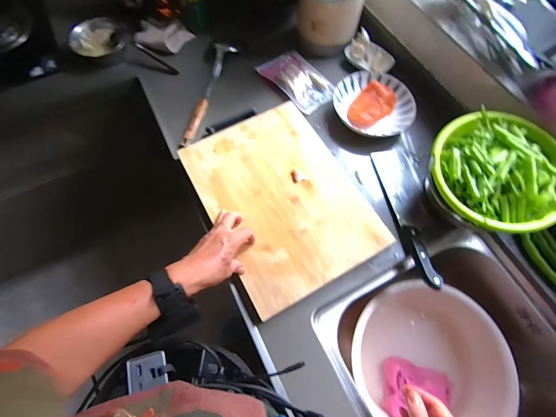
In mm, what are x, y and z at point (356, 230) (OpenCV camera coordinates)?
(145, 41, 525)

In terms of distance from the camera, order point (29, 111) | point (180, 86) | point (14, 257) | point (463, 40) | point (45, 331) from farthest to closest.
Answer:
point (14, 257) > point (29, 111) > point (180, 86) > point (463, 40) > point (45, 331)

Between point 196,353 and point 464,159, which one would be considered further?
point 464,159

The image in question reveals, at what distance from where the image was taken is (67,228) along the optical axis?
1.244 m

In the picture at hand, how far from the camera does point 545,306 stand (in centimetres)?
52.9

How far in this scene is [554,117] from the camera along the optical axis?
1.592 feet

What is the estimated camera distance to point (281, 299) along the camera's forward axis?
0.479 meters

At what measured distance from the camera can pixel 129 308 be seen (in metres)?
0.333

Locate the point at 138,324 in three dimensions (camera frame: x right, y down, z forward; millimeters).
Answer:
(-167, 139, 340)

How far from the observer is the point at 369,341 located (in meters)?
0.736

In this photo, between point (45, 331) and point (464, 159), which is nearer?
point (45, 331)

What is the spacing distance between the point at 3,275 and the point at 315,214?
4.445 feet

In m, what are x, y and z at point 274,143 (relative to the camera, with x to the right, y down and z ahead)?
(-0.006, -0.136, 0.596)

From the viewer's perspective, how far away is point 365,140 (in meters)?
0.636

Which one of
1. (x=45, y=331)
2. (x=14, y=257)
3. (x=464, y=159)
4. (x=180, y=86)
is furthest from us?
(x=14, y=257)

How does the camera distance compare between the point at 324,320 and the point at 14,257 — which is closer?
the point at 324,320

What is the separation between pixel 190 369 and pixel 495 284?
60.9 cm

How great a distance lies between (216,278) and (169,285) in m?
0.067

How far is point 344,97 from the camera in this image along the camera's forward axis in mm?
664

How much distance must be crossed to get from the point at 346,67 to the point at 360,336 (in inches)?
24.67

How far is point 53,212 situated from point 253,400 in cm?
123.0

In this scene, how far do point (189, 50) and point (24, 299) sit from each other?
128.6cm

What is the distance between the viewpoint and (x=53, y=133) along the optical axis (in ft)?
3.051
